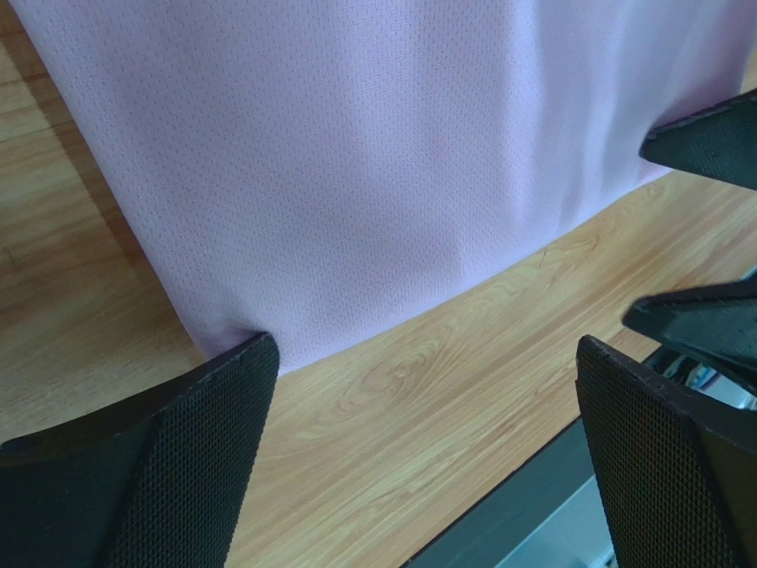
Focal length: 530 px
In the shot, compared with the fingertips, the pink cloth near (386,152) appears higher.
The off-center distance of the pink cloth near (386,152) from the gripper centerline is 0.010m left.
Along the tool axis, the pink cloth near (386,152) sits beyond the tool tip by 0.034m.
